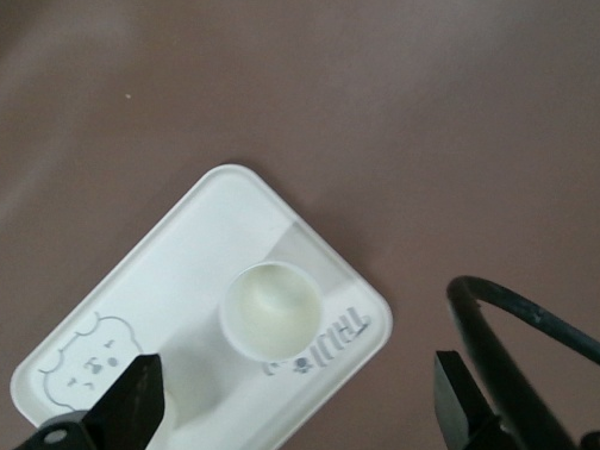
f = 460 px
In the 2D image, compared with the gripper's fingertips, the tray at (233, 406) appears lower.
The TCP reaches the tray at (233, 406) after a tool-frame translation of 7.6 cm to the left, 17.4 cm down and 25.1 cm forward.
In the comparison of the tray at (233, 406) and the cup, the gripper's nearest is the cup.
